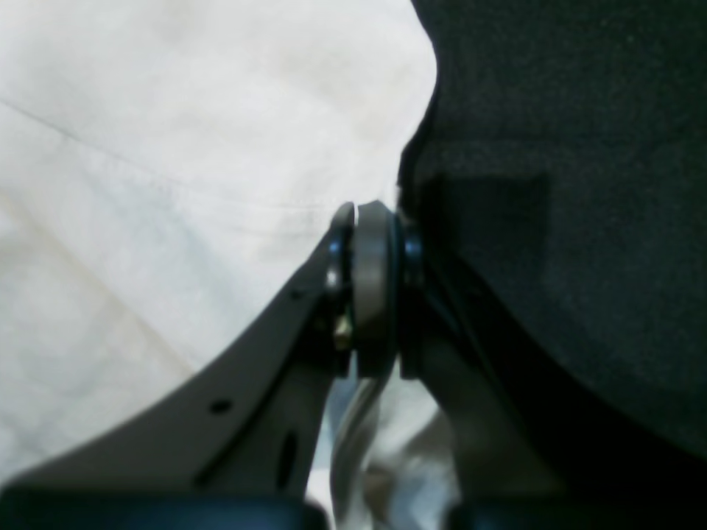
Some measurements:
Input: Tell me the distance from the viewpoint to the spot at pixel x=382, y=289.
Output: 88mm
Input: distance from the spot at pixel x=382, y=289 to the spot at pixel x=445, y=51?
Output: 81mm
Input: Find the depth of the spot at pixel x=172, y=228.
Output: 156mm
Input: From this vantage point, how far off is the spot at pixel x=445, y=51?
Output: 122mm
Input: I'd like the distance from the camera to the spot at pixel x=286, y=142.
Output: 140mm
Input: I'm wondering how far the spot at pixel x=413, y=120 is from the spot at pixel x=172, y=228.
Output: 96mm
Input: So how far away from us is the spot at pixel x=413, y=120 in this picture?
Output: 129mm
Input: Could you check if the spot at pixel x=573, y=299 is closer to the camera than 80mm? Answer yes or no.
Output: No
